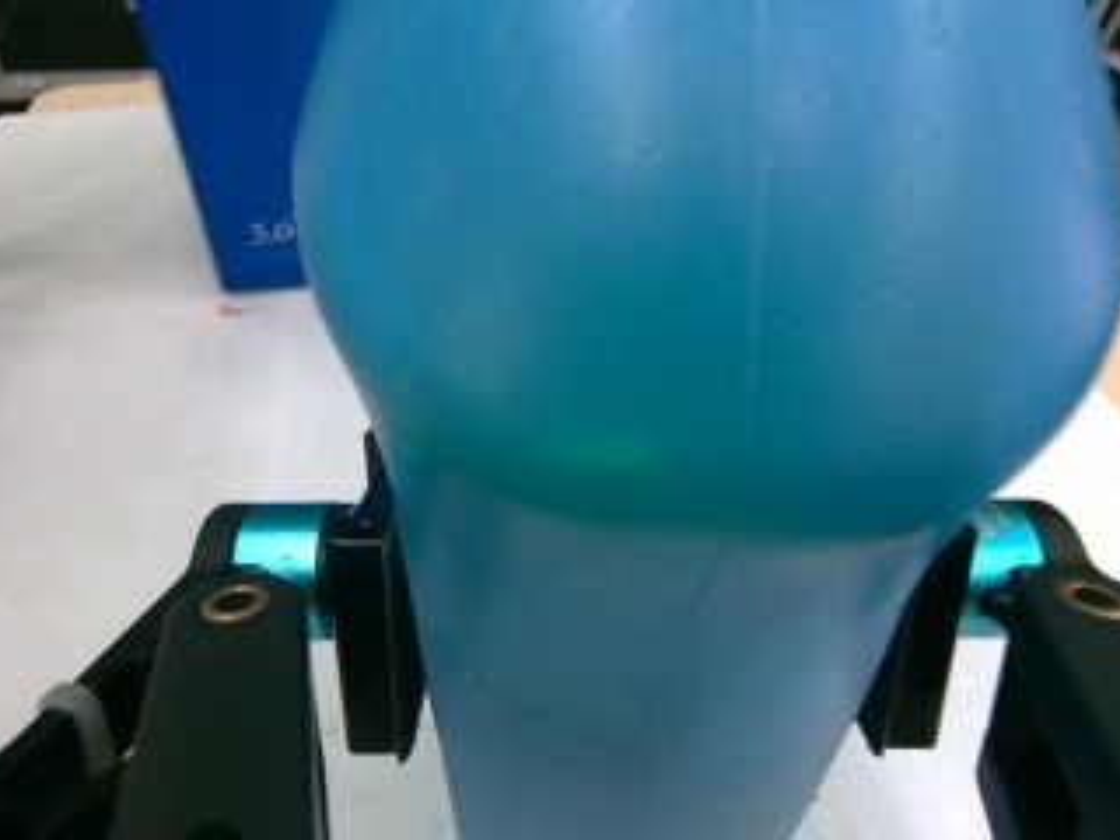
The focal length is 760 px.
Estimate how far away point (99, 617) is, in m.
0.228
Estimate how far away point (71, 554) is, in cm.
24.2
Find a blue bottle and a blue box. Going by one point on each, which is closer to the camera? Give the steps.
Blue bottle: pixel (719, 236), depth ≈ 4.6 cm
Blue box: pixel (232, 47), depth ≈ 26.4 cm
Comparison: 4.6 < 26.4
Closer: blue bottle
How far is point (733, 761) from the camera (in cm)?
7.7
